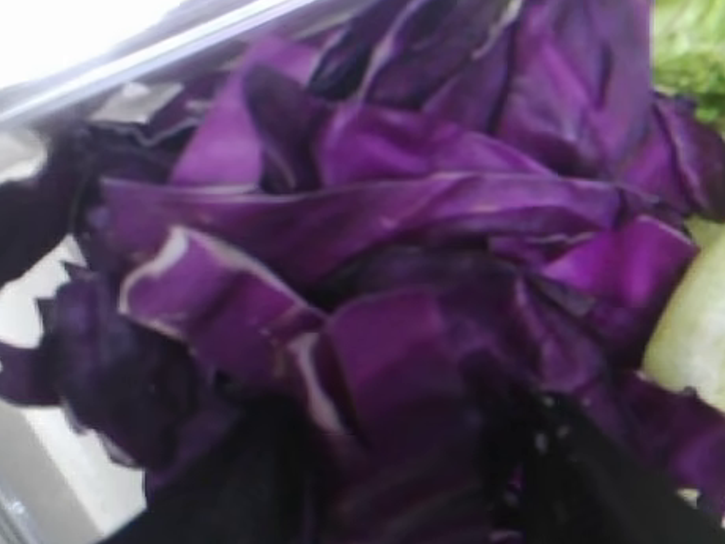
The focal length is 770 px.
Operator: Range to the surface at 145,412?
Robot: 11.9 centimeters
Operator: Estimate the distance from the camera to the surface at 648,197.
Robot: 11.8 centimeters
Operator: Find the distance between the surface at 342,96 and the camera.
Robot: 10.2 centimeters
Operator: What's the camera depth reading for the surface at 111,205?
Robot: 9.9 centimeters
